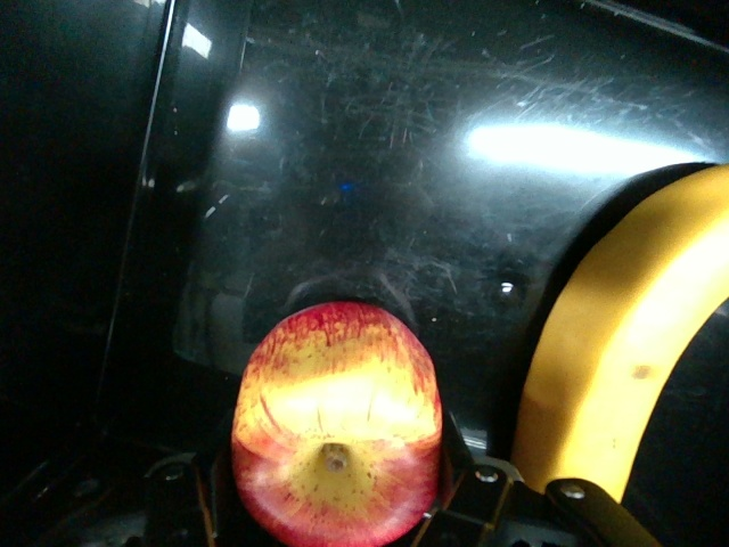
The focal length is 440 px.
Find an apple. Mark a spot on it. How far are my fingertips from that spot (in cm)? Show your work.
Where the fingertips would meet: pixel (340, 445), depth ≈ 16.4 cm
Apple: pixel (337, 422), depth ≈ 12.0 cm
Ahead = object depth - fingertip depth = 12.0 - 16.4 = -4.4 cm
Right of the fingertips ≈ 0.2 cm
Down from the fingertips ≈ -2.3 cm
Distance = √(ahead² + right² + down²) = √((-4.4)² + 0.2² + (-2.3)²) = 5.0 cm
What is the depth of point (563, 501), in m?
0.102
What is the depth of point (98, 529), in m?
0.101
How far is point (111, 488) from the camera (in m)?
0.173
